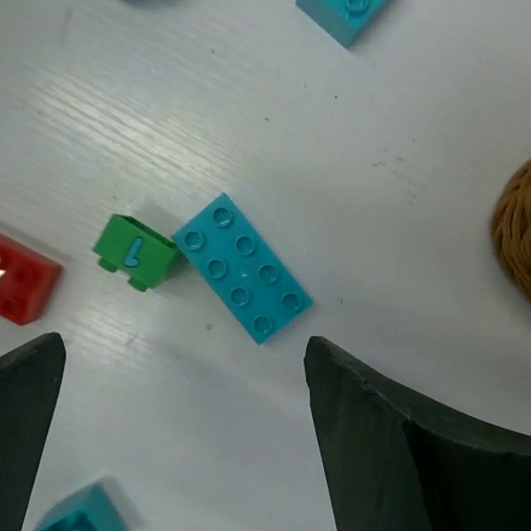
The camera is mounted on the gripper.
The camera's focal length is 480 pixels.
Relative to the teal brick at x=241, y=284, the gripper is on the left.
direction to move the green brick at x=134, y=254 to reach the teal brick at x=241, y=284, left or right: right
